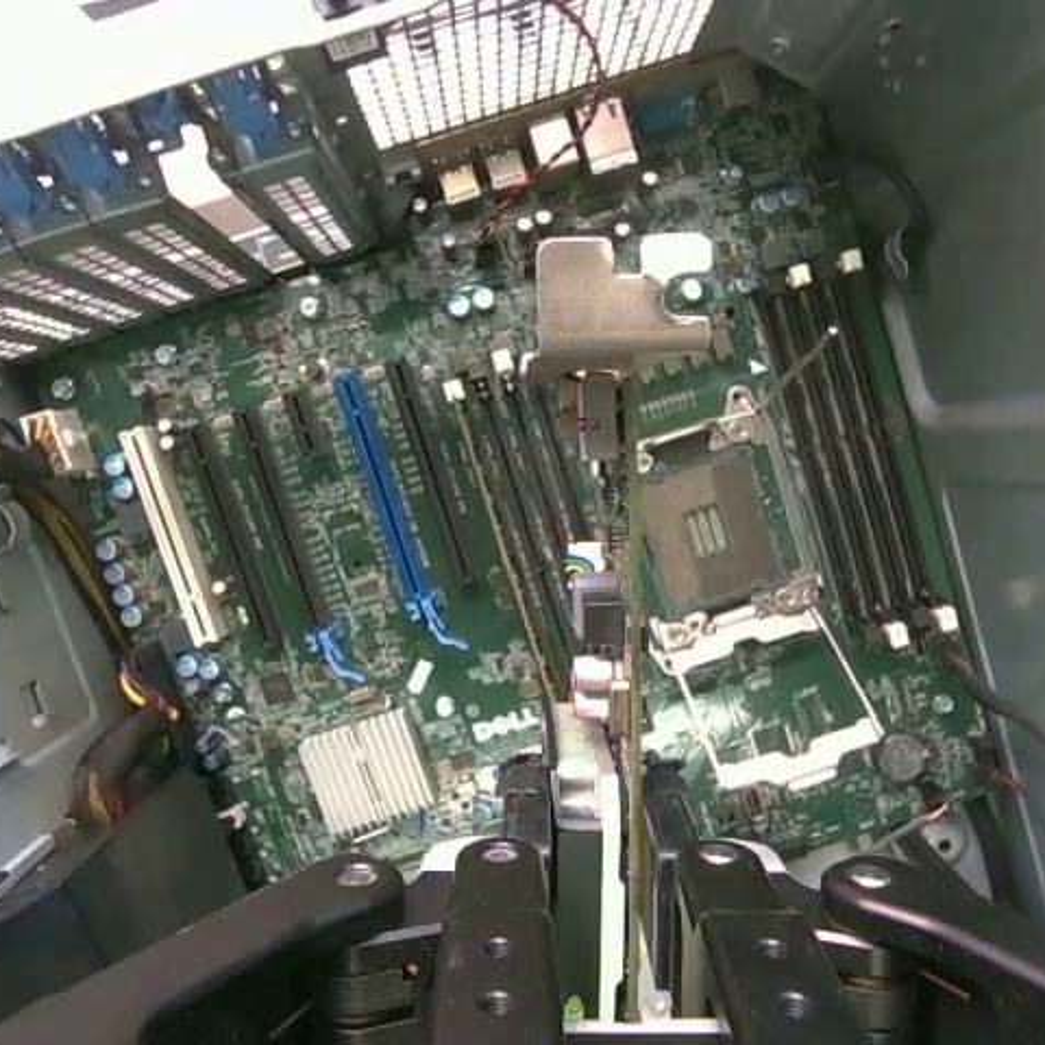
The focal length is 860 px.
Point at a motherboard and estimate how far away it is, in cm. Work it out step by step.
Location: (347, 506)
Edges: (168, 652), (903, 420)
Apparent span = √((903 - 168)² + (652 - 420)²) = 771 px
Actual span ≈ 30.4 cm
Distance = focal length · actual span / apparent span = 860 · 30.4 / 771 = 33.9 cm
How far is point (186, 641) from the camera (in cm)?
33.6
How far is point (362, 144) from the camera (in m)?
0.277
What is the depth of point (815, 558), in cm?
34.3
